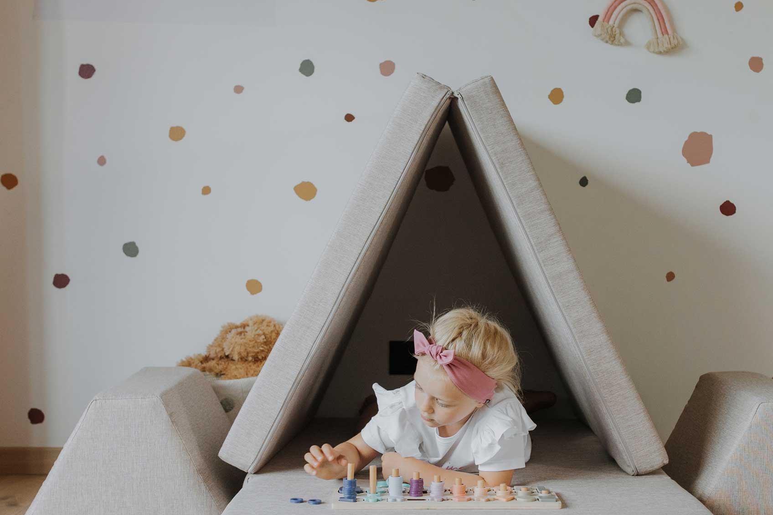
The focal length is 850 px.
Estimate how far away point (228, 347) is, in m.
2.492
